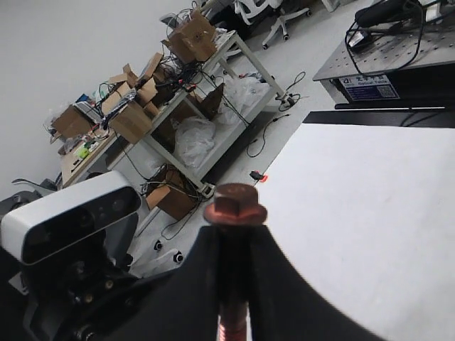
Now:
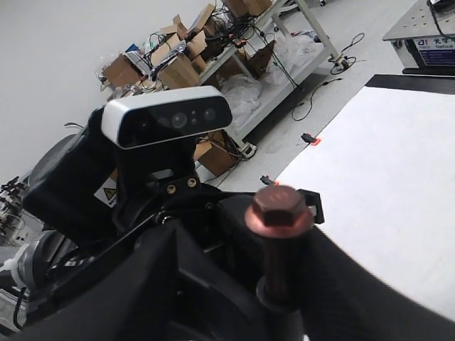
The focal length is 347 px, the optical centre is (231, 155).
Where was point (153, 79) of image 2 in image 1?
[105, 128]
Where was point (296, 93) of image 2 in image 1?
[248, 131]
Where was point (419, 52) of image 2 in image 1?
[345, 89]
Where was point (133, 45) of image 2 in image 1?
[83, 95]
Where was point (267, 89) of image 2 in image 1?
[221, 129]
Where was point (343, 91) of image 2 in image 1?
[292, 126]
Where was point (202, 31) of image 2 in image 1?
[151, 78]
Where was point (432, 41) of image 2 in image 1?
[355, 79]
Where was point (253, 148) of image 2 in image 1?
[212, 187]
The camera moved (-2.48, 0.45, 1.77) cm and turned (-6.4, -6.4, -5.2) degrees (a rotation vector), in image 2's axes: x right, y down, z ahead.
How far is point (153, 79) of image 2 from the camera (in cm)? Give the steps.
In image 1: (105, 128)
Lens distortion: small
Without the rotation = (105, 128) rotated by (6.4, 6.4, 5.2) degrees = (150, 81)
Parallax in x = 150 - 153 = -3 px, too small to triangulate
Estimated depth ~ 245.0 cm
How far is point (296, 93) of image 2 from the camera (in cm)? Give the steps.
In image 1: (248, 131)
Lens distortion: small
Without the rotation = (248, 131) rotated by (6.4, 6.4, 5.2) degrees = (292, 95)
Parallax in x = 292 - 296 = -4 px, too small to triangulate
Estimated depth ~ 292.0 cm
